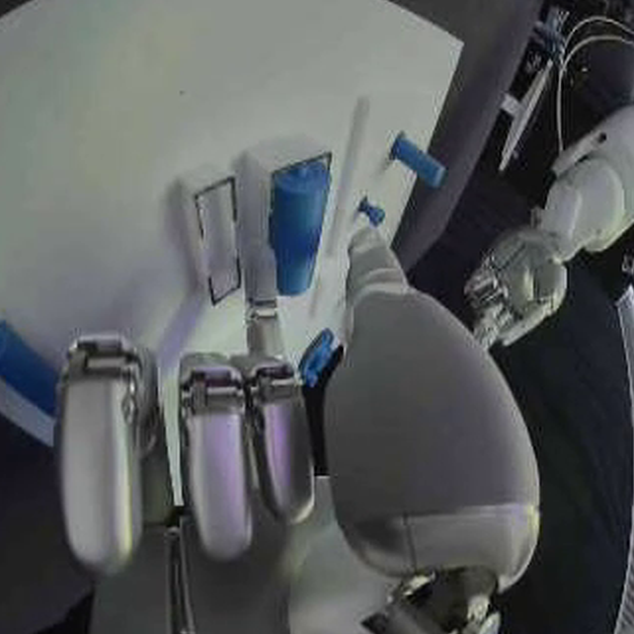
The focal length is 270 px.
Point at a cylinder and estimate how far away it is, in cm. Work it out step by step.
Pixel: (297, 224)
Endpoints: (268, 222), (320, 225)
Size in pixels = sqrt((320 - 268)^2 + (225 - 222)^2) = 52 px
Actual size: about 2.5 cm
Depth = focal length * actual size / size in pixels = 270 * 2.5 / 52 = 13.0 cm
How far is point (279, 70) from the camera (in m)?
0.097
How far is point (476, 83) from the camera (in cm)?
27.7
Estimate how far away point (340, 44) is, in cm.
10.9
